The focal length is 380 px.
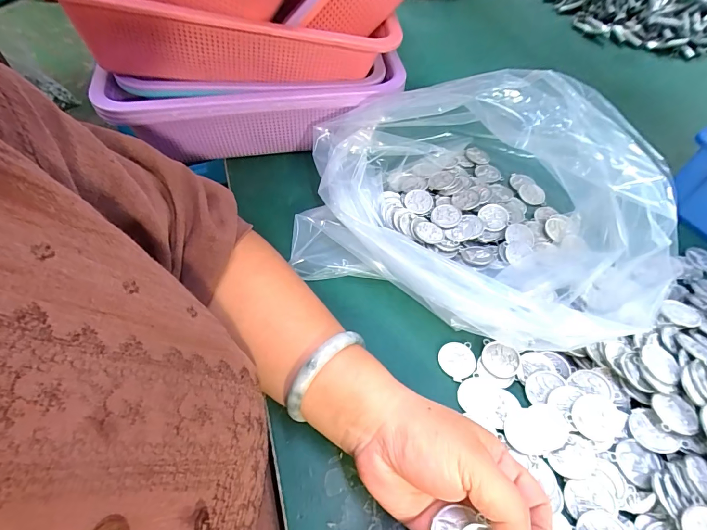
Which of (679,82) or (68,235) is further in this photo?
(679,82)

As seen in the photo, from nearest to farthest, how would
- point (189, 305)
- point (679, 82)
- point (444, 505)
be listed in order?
1. point (189, 305)
2. point (444, 505)
3. point (679, 82)

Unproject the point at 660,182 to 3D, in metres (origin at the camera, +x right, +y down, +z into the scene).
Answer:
(0.211, -0.057, 0.260)

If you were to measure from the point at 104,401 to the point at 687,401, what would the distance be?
34.9cm

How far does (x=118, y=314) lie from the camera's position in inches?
6.34

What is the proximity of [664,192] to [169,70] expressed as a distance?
411mm

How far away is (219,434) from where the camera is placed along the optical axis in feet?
0.595

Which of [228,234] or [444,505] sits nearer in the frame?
[444,505]

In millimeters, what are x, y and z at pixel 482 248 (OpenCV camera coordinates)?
(125, -16, 369)

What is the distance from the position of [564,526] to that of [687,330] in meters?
0.191

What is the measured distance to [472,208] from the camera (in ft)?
1.276

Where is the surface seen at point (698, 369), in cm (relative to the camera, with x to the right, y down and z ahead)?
(24.6, 7.4, 27.1)

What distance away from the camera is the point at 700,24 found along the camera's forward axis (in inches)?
25.40

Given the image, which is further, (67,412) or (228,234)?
(228,234)

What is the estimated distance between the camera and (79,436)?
137mm

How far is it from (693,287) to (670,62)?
507 mm

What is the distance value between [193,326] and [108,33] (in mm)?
271

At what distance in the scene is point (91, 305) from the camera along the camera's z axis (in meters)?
0.153

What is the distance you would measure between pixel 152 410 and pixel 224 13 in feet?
0.948

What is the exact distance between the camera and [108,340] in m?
0.156

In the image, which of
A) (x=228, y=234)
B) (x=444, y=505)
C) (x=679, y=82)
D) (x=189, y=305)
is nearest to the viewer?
(x=189, y=305)

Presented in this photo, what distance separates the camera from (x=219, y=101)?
34.5 cm

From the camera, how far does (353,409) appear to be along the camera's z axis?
222 millimetres
